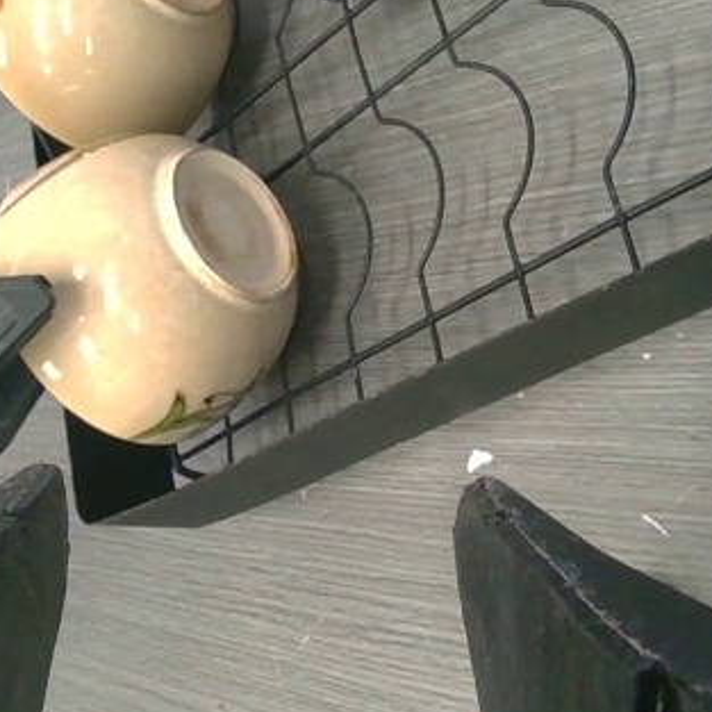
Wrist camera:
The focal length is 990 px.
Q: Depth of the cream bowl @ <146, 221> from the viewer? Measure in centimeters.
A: About 31.5 centimeters.
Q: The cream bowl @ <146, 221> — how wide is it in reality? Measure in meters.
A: That'd be about 0.103 meters.
